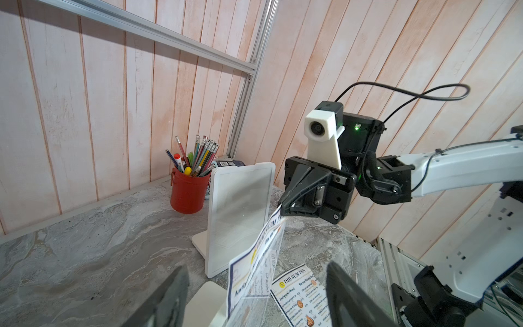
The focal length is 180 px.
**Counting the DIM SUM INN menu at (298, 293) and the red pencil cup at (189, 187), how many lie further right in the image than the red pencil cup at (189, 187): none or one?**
one

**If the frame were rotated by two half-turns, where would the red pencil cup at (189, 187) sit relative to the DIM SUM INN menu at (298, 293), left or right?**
left

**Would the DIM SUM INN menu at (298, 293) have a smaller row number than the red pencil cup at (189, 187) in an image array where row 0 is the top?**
no

